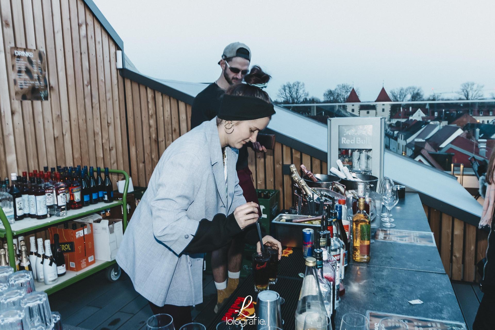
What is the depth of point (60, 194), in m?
3.008
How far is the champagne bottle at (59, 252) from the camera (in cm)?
311.1
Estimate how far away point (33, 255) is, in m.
2.965
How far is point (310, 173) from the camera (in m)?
2.275
